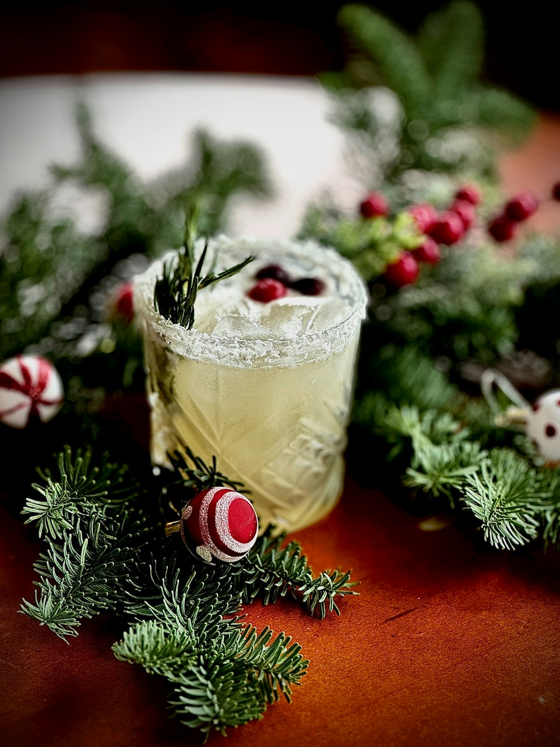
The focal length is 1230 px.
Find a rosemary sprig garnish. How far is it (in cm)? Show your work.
Position in the image: (187, 279)
Edge pixels: (167, 318), (197, 209)
Size in pixels = sqrt((197 - 167)**2 + (318 - 209)**2) = 113 px
Physical size ~ 4.2 cm
Distance from the camera = focal length * physical size / size in pixels = 1230 * 4.2 / 113 = 45.7 cm
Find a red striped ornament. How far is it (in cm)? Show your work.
Position in the image: (219, 525)
Edge pixels: (181, 521), (257, 529)
Size in pixels = sqrt((257 - 181)**2 + (529 - 521)**2) = 76 px
Physical size ~ 2.7 cm
Distance from the camera = focal length * physical size / size in pixels = 1230 * 2.7 / 76 = 43.7 cm
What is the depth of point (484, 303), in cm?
56.8
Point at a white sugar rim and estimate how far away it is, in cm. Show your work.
Position in the image: (255, 347)
Edge pixels: (138, 316), (367, 302)
Size in pixels = sqrt((367 - 138)**2 + (316 - 302)**2) = 229 px
Physical size ~ 8.5 cm
Distance from the camera = focal length * physical size / size in pixels = 1230 * 8.5 / 229 = 45.7 cm
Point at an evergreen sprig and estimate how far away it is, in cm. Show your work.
Position in the image: (169, 588)
Edge pixels: (35, 488), (297, 682)
Size in pixels = sqrt((297 - 35)**2 + (682 - 488)**2) = 326 px
Physical size ~ 11.7 cm
Distance from the camera = focal length * physical size / size in pixels = 1230 * 11.7 / 326 = 44.1 cm
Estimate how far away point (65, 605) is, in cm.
42.3
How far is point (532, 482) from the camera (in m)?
0.481
